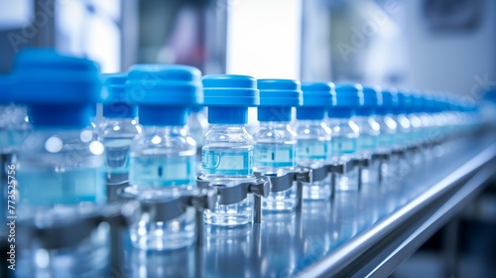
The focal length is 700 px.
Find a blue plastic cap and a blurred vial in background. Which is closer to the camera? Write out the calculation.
Blue plastic cap: at (57, 87), depth ≈ 18.6 cm
Blurred vial in background: at (163, 150), depth ≈ 23.3 cm
Compare the depths: 18.6 < 23.3
Closer to the camera: blue plastic cap
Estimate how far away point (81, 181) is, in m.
0.198
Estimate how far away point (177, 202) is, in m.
0.212
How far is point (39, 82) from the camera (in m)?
0.184
